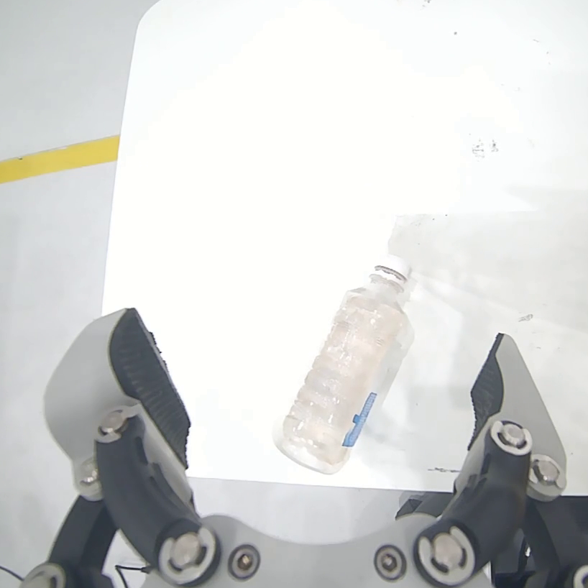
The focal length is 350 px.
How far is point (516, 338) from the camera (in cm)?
29.8
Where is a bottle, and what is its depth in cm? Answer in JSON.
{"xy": [366, 344], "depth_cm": 26.2}
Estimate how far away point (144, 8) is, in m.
1.226
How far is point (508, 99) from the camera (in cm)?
32.7
